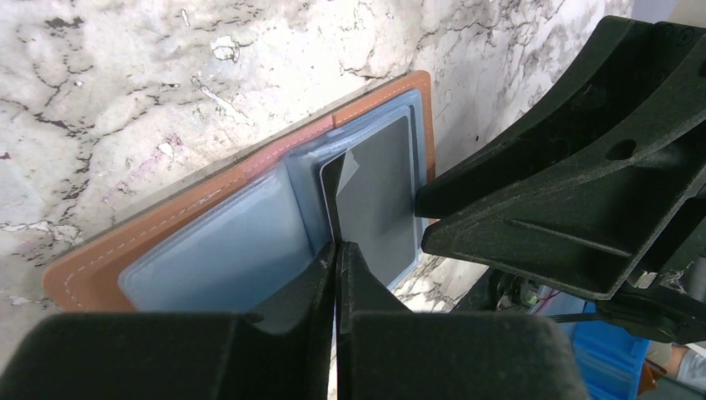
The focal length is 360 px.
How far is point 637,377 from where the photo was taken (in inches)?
25.79

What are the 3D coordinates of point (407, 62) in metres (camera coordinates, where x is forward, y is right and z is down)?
(0.170, 0.024, -0.067)

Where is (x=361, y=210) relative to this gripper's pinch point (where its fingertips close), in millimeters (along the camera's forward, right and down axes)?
(10, 10, -16)

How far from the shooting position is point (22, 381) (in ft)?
0.097

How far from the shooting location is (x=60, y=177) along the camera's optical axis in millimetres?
89

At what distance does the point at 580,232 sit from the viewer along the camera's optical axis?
14.7cm

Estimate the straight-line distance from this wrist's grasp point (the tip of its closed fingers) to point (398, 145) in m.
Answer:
0.055

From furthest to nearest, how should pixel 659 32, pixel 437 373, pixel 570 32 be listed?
pixel 570 32, pixel 659 32, pixel 437 373

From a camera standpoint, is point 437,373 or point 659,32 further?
point 659,32

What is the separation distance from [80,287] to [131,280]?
1.2cm

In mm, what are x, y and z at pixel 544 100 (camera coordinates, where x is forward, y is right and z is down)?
(167, 88, -49)

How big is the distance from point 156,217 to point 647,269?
0.188 meters

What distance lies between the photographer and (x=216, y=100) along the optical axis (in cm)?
11.1

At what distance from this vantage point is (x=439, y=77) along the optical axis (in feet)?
0.624

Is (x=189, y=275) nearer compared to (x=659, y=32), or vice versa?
(x=189, y=275)

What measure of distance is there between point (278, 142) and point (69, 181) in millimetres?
62

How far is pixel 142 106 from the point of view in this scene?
0.098 metres

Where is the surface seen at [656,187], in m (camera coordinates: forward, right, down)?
(0.131, 0.111, -0.006)

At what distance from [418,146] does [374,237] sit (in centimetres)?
5.0

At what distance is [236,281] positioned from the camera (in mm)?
126

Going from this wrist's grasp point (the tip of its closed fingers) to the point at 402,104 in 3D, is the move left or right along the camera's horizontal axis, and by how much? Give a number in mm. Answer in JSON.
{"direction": "right", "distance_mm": 28}

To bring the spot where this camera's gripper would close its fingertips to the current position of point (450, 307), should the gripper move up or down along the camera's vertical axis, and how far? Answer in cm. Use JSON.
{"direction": "down", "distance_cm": 6.0}

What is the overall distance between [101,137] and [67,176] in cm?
1.3

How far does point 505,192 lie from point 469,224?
0.064 ft

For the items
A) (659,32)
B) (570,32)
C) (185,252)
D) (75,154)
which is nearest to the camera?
(75,154)

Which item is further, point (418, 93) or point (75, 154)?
point (418, 93)

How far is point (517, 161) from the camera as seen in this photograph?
169 millimetres
